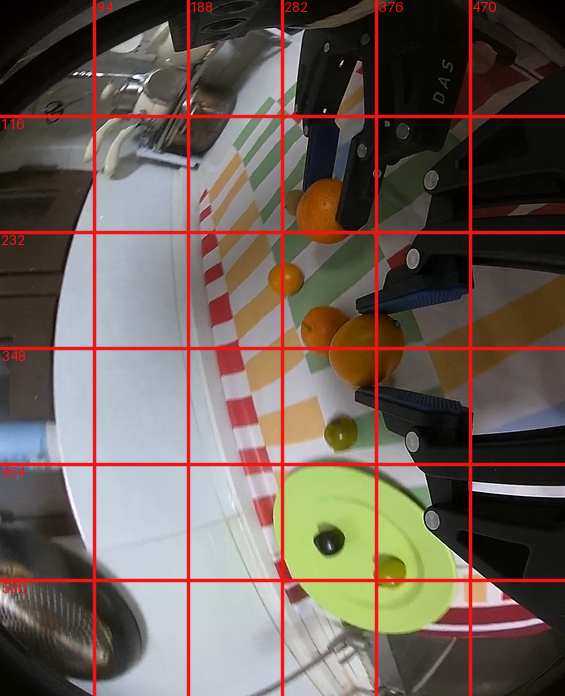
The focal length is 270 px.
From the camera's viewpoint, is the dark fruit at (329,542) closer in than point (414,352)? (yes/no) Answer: No
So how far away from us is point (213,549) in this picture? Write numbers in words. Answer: Twenty-five centimetres
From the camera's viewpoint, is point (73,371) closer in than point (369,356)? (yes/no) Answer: No
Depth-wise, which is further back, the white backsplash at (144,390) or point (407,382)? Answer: The white backsplash at (144,390)
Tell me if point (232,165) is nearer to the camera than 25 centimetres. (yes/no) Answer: No
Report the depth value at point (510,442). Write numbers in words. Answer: Four centimetres
